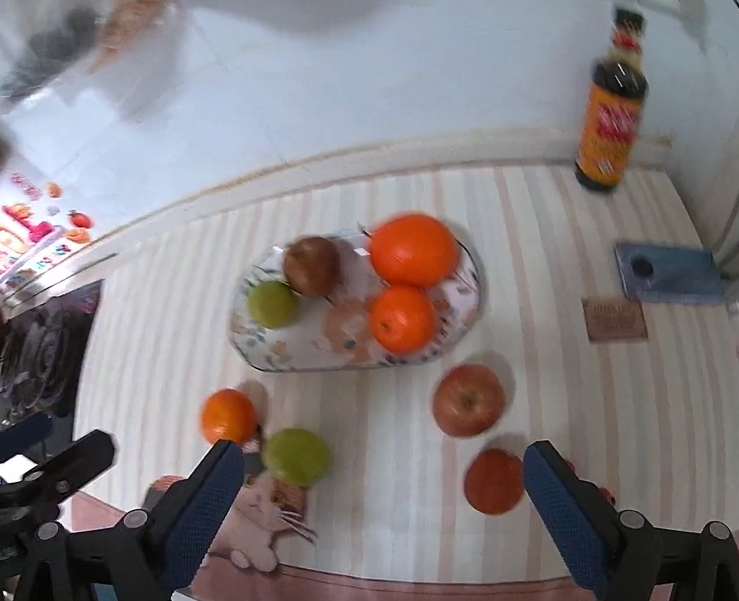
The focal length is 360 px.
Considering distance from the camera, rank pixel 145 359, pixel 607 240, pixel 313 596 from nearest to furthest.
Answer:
pixel 313 596
pixel 607 240
pixel 145 359

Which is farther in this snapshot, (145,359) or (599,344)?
(145,359)

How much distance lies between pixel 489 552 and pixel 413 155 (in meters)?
0.45

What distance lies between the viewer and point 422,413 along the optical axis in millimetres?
317

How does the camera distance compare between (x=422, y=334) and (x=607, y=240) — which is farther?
(x=607, y=240)

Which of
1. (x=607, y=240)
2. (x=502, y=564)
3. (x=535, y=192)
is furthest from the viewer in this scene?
(x=535, y=192)

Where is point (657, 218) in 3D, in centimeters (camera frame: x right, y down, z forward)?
(35.9, -11.8, 33.5)

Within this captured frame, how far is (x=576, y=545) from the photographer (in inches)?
2.33

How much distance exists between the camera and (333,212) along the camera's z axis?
1.496ft

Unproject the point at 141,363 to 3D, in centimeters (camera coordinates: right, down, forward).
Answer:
(-33.6, 8.2, 44.3)

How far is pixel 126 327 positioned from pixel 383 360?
0.45 m

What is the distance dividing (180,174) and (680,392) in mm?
687

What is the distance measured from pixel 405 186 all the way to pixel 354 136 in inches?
3.62

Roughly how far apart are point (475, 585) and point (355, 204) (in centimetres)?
44.7

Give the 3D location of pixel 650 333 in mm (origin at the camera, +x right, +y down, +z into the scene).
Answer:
(290, 24, 284)

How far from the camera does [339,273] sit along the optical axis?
36.5 centimetres

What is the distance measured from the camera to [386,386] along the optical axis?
1.105 ft

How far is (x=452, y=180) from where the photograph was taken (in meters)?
0.43

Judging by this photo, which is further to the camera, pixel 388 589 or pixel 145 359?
pixel 145 359

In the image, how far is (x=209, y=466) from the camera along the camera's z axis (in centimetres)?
8.6

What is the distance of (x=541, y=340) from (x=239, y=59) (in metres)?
0.43

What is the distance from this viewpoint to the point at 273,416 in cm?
35.4

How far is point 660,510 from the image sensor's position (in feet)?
0.68
